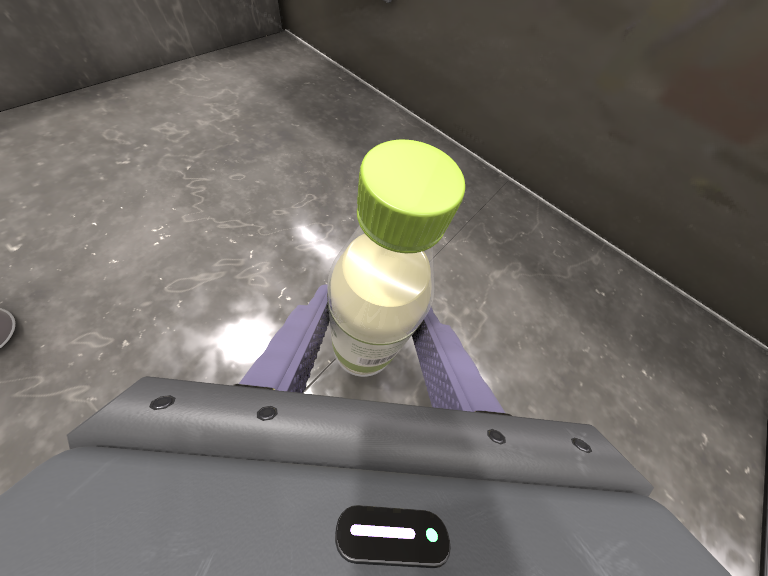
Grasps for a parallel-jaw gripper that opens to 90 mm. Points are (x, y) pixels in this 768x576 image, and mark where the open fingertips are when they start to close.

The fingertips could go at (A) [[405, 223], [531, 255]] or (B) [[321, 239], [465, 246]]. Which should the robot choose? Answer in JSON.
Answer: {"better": "B", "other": "finger_hits_object"}

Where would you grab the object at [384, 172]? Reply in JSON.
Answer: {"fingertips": [[329, 215], [461, 254]]}

